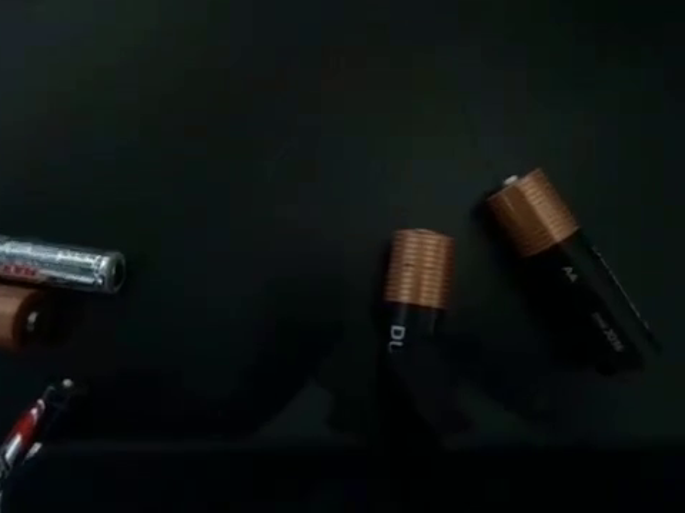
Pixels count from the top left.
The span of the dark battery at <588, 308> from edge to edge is 1.6 centimetres.
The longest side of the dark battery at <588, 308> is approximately 4.8 centimetres.
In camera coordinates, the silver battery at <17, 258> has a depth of 9.8 centimetres.
